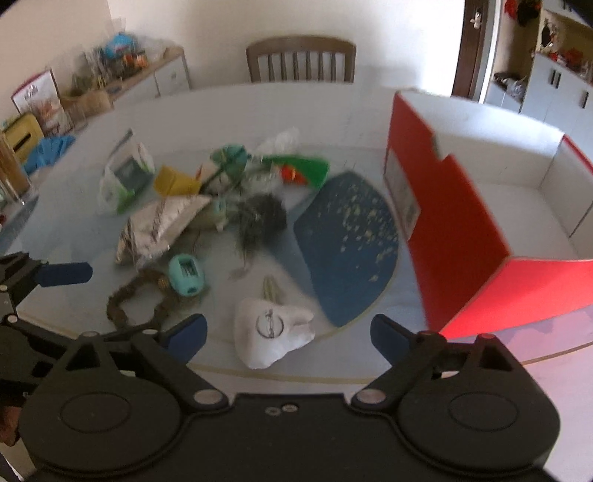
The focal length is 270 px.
Operator: What's the depth of the wooden slatted chair at (301,44) in this frame?
Robot: about 35.3in
Operator: What depth would a depth sensor at the camera report for the dark blue speckled mat at (348,241)?
Robot: about 10.0in
Operator: Between point (213,161) and point (152,309), what's closest to the camera?
Robot: point (152,309)
Operator: Verify: point (112,52) has smaller depth from the camera than point (520,264). (Y/N)
Robot: N
Operator: Point (259,348) — depth?
Robot: about 6.7in
Operator: How far is point (198,73) from where the picture was taken?
Robot: about 42.1in
Operator: At what distance from the camera does point (326,97) appear?
Robot: about 18.5in
Operator: Tell me how far it is between the dark blue speckled mat at (348,241) and the wooden slatted chair at (301,44).
Robot: about 41.8in
